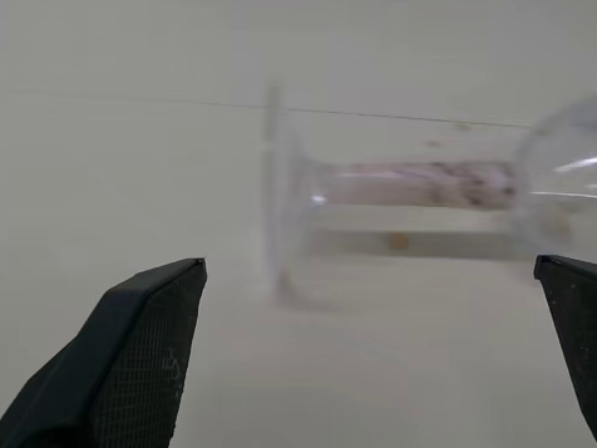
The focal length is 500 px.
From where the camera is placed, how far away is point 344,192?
186 mm

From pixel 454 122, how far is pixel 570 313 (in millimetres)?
211

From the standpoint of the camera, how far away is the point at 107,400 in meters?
0.06

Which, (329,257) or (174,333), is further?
(329,257)

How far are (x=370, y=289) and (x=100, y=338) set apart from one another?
12.6 centimetres

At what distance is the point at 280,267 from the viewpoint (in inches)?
7.49

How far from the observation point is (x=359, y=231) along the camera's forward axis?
0.671 feet

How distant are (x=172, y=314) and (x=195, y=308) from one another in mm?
14

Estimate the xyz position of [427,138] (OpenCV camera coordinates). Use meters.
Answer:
(0.070, -0.046, 0.265)

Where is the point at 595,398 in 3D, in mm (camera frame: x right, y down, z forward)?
(49, 29, 78)

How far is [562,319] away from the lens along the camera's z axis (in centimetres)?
9.1

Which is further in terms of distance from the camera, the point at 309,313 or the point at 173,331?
the point at 309,313

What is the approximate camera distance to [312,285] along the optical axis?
0.18 metres

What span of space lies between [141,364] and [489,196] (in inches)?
5.85

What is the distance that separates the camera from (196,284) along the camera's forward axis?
0.10 meters

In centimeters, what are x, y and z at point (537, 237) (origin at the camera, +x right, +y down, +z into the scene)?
(9.7, 0.6, 19.5)

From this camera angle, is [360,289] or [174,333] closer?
[174,333]

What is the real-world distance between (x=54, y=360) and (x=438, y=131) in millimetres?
244

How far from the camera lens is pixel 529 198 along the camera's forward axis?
0.20 m

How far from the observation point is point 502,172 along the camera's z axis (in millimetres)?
182
